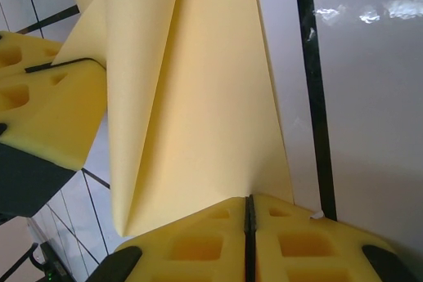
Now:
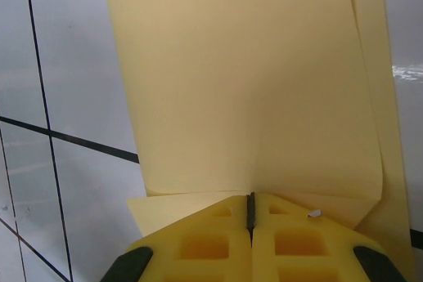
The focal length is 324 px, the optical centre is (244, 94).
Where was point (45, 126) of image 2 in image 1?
[35, 20]
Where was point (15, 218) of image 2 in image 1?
hidden
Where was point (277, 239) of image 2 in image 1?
on the gripper
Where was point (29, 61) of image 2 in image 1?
out of view
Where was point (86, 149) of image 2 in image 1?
[60, 22]
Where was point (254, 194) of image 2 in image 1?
on the gripper
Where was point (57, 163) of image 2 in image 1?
hidden
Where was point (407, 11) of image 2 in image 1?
out of view
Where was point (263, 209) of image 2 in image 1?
on the gripper
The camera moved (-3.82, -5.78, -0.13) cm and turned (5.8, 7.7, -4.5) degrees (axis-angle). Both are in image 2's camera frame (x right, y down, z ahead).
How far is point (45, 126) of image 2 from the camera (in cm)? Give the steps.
In image 1: (35, 20)
Lens distortion: small
Without the rotation = (35, 20) rotated by (-5.8, -7.7, 4.5) degrees = (-21, 29)
Disparity in y = 29 - 126 = -97 px
Pixels from centre = 29 - 94 = -65 px
Depth = (focal length · move down - pixels from centre · move ahead) / disparity = (324 · (-5.78) - (-65) · (-0.13)) / (-97) = (-1872.72 - 8.45) / (-97) = -1881.17 / (-97) = 19.4 cm
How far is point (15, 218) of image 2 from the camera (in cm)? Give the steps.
In image 1: hidden, so can't triangulate
Depth ≈ 26.3 cm
